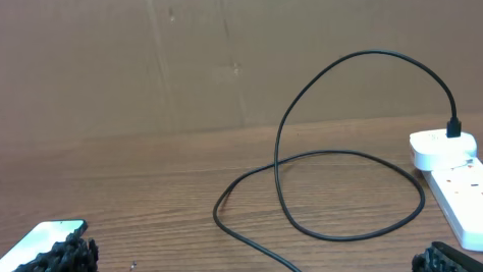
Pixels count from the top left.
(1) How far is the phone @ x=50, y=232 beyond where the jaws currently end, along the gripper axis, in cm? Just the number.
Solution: 26.1
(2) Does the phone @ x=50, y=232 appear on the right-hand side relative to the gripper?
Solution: no
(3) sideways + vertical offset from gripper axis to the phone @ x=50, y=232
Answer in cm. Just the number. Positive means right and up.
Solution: [-27.9, -22.0]
